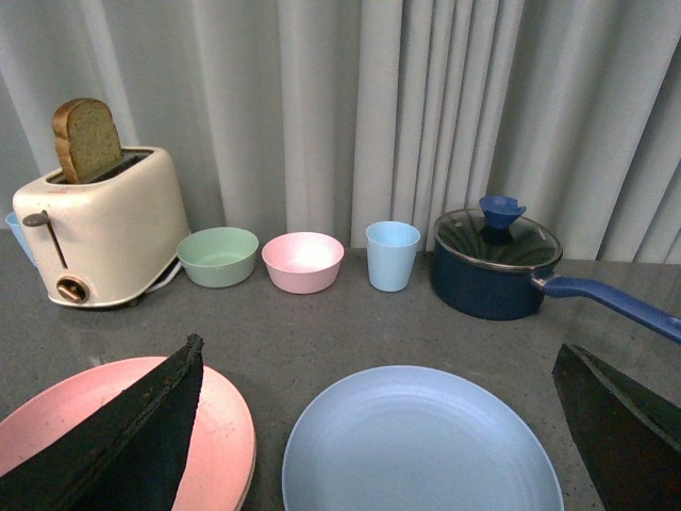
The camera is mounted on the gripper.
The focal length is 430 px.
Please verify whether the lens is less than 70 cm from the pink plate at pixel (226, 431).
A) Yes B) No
A)
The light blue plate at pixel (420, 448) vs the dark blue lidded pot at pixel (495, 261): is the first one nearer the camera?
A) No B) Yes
B)
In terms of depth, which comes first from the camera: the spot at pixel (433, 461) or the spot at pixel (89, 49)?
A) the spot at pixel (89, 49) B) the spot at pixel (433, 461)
B)
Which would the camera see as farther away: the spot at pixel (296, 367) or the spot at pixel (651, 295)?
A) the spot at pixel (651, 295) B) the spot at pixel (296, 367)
A)
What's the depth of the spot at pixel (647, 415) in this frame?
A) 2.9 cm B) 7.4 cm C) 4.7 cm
B)
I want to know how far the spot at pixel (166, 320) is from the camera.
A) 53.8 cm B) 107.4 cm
A)
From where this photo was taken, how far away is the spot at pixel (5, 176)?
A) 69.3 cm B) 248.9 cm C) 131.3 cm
A)
